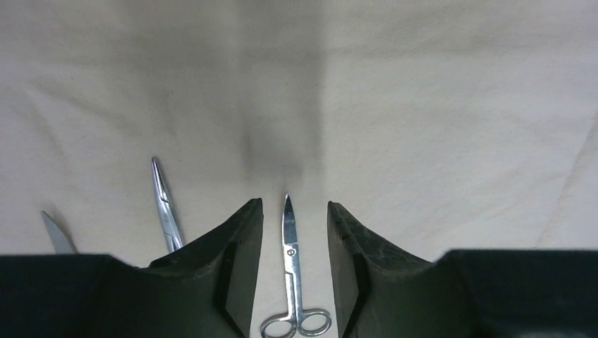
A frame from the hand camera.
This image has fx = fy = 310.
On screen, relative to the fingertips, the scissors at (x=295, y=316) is lower.
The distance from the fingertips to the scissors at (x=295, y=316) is 11 cm.
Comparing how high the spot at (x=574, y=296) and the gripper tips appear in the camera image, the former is lower.
